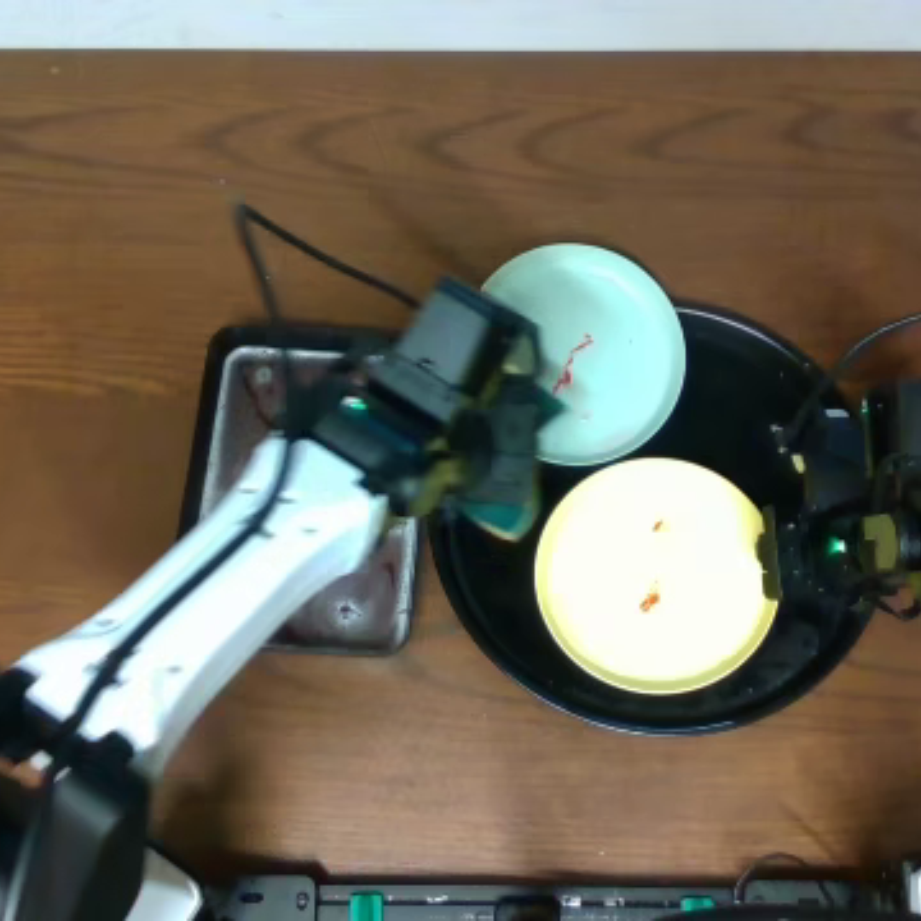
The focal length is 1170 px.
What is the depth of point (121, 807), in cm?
41.2
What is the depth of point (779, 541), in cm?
78.7
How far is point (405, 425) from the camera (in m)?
0.572
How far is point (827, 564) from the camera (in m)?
0.773
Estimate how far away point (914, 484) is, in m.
0.685
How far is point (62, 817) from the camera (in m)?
0.410
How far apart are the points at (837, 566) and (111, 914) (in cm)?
50.1
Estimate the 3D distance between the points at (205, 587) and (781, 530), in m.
0.445
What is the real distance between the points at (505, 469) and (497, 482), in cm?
1.0
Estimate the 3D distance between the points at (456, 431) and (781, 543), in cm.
26.7
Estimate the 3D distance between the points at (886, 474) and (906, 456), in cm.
2.2
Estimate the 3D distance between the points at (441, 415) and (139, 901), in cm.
29.2
